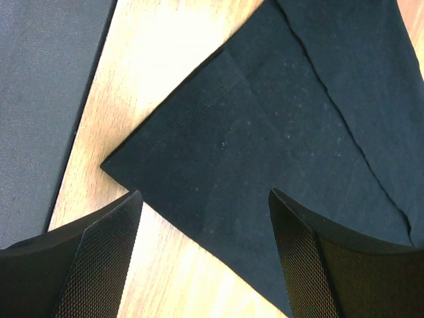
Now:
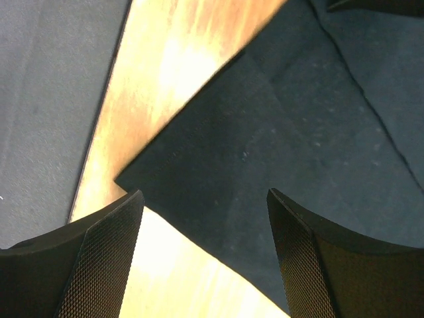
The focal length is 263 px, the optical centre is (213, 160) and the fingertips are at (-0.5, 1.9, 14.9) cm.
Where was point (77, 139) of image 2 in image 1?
[63, 128]
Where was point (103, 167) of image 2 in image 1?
[89, 155]
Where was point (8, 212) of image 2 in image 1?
out of view
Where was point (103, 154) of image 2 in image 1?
[88, 143]
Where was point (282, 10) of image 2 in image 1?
[256, 13]
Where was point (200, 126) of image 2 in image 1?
[182, 116]
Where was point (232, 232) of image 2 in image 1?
[212, 217]
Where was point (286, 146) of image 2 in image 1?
[260, 137]
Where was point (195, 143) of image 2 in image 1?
[178, 132]
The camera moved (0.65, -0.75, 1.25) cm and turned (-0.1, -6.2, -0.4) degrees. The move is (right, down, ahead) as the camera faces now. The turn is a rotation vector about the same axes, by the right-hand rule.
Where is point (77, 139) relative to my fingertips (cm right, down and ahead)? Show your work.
Match in image 1: (63, 128)
Lens distortion: small
With the camera's turn undone = (63, 128) rotated by (0.1, 6.2, 0.4) degrees = (99, 128)
Parallax in x = 99 − 77 = 22 px
Pixels from centre = 99 − 213 = -114 px
Depth = (focal length × move right − pixels from centre × move ahead) ÷ parallax = (263 × 0.65 − (-114) × 1.25) ÷ 22 = (170.95 − (-142.5)) ÷ 22 = 313.45 ÷ 22 = 14.2 cm
Right of the camera = (x − centre x) × depth ÷ focal length = (77 − 213) × 14.2 ÷ 263 = -7.3 cm
Down from the camera = (y − centre y) × depth ÷ focal length = (139 − 160) × 14.2 ÷ 263 = -1.1 cm
Offset = (right, down, depth) − fingertips = (-7.3, -1.1, 14.2) − (-0.5, 1.9, 14.9) = (-6.8, -3.0, -0.7) cm
Between the fingers? no
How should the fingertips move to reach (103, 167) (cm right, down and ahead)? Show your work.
Match in image 1: (89, 155)
Lens distortion: small
With the camera's turn undone = (89, 155) rotated by (0.1, 6.2, 0.4) degrees = (122, 154)
Parallax in x = 122 − 103 = 19 px
Pixels from centre = 122 − 213 = -91 px
Depth = (focal length × move right − pixels from centre × move ahead) ÷ parallax = (263 × 0.65 − (-91) × 1.25) ÷ 19 = (170.95 − (-113.75)) ÷ 19 = 284.7 ÷ 19 = 15.0 cm
Right of the camera = (x − centre x) × depth ÷ focal length = (103 − 213) × 15.0 ÷ 263 = -6.3 cm
Down from the camera = (y − centre y) × depth ÷ focal length = (167 − 160) × 15.0 ÷ 263 = 0.4 cm
Offset = (right, down, depth) − fingertips = (-6.3, 0.4, 15.0) − (-0.5, 1.9, 14.9) = (-5.8, -1.5, 0.1) cm
Between the fingers? no
